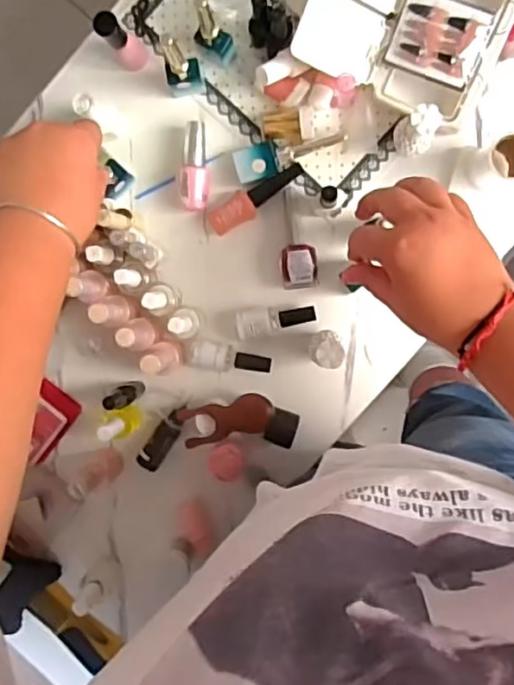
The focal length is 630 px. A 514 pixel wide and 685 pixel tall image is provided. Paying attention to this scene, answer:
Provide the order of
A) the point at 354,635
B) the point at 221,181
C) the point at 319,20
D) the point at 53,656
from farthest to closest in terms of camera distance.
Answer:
the point at 53,656 > the point at 221,181 > the point at 319,20 > the point at 354,635

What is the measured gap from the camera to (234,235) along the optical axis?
2.010 feet

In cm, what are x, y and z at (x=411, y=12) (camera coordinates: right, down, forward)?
(13.6, -29.2, 53.9)

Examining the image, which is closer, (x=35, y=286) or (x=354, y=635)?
(x=354, y=635)

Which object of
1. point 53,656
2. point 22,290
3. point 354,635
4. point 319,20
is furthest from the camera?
point 53,656

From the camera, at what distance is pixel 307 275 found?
1.927ft

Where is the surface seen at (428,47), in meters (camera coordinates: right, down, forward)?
(0.152, -0.263, 0.544)

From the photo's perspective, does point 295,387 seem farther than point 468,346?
Yes

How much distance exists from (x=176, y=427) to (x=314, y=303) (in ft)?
0.585

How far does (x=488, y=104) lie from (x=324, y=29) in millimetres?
173

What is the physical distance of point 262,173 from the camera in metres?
0.583

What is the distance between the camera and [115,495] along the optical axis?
2.108ft

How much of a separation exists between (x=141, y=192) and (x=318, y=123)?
0.186 m

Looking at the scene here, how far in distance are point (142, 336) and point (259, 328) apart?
4.32 inches

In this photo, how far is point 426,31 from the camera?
1.773 ft

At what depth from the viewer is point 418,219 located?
0.431 metres

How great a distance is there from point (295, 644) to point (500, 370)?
0.235 metres

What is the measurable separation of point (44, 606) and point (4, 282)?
0.404m

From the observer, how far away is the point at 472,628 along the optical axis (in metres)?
0.238

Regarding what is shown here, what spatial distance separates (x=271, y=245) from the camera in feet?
2.003

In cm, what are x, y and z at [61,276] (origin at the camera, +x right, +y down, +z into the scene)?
(-13.2, -4.5, 42.4)

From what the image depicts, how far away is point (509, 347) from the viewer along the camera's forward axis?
400mm

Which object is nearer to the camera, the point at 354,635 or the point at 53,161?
the point at 354,635
